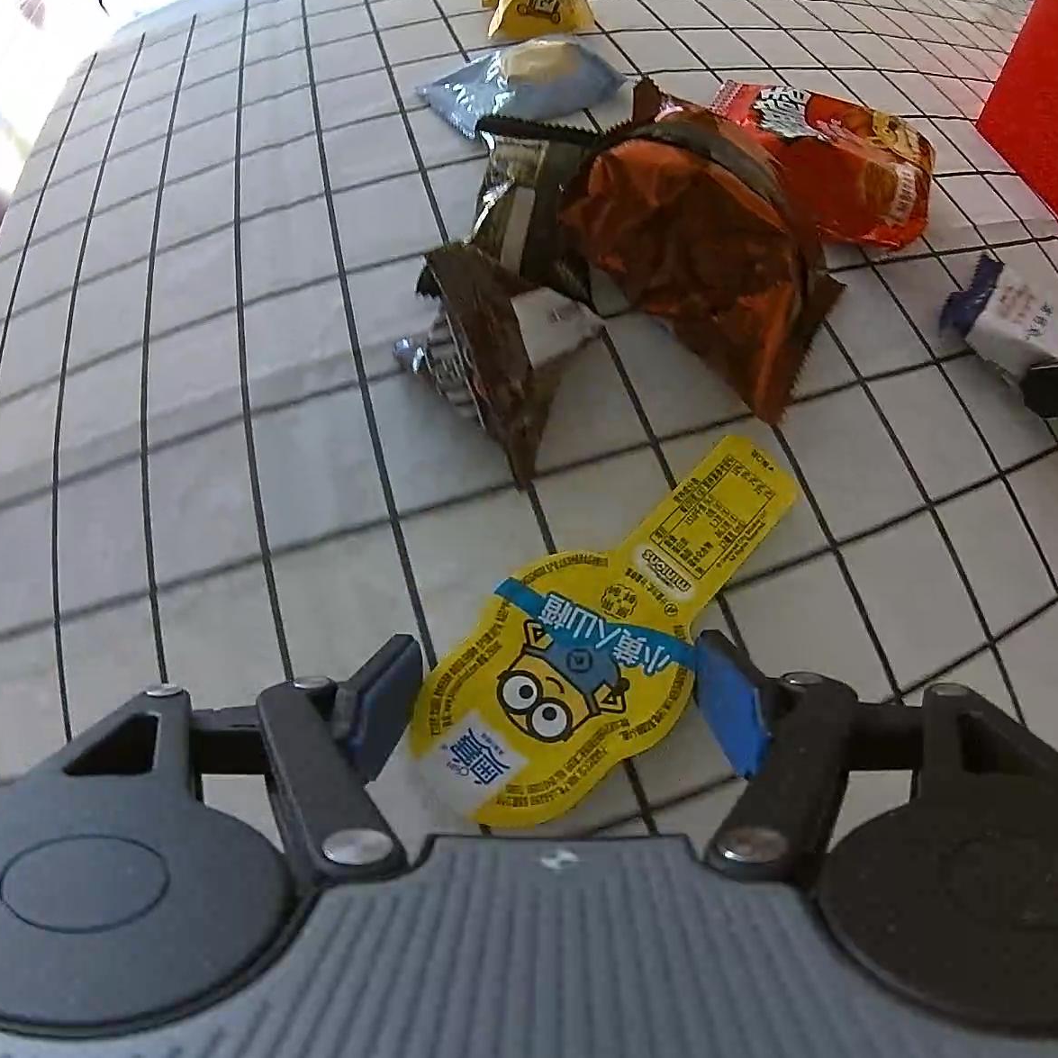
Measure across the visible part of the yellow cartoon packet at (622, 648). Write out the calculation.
Physical size: about 4.7 cm
Edges: (553, 555), (676, 720)
Apparent size = sqrt((676 - 553)^2 + (720 - 555)^2) = 206 px
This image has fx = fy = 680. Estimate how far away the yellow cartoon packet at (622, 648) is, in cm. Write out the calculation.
Depth = focal length * physical size / apparent size = 680 * 4.7 / 206 = 15.5 cm
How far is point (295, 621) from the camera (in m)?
0.168
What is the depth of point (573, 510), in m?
0.185
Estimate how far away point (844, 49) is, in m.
0.314
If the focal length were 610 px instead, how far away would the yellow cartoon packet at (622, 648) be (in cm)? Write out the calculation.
Depth = focal length * physical size / apparent size = 610 * 4.7 / 206 = 13.9 cm
